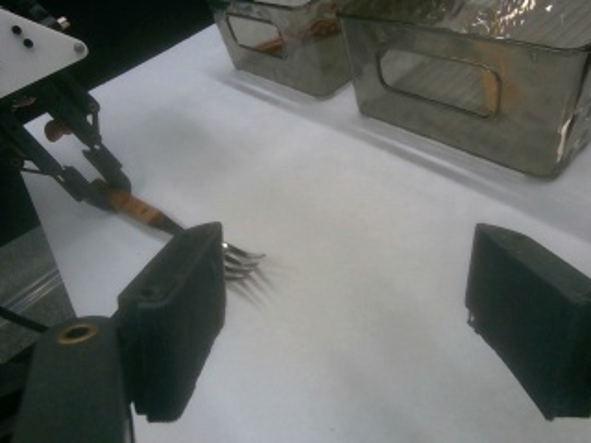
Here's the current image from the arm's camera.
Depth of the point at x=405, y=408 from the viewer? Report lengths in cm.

16.2 centimetres.

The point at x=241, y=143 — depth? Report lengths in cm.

32.7 centimetres.

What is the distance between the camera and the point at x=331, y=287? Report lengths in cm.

21.1 centimetres.

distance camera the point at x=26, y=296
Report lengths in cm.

124.2 centimetres.

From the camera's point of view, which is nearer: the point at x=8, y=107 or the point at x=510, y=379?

The point at x=510, y=379.

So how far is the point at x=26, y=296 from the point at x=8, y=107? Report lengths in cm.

121.2 centimetres.

